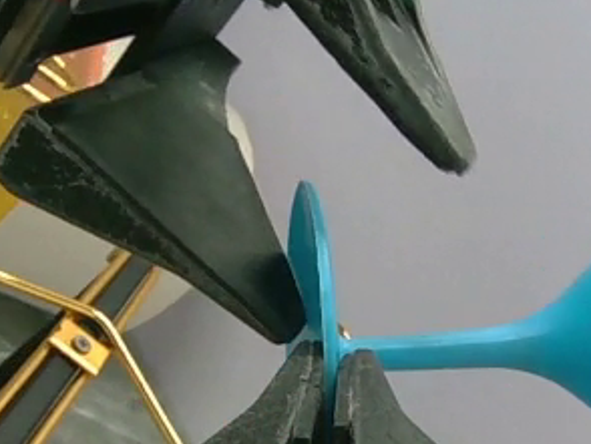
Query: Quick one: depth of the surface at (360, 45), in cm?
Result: 15.1 cm
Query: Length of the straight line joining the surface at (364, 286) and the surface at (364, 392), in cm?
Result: 60.6 cm
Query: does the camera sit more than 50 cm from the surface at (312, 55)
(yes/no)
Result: yes
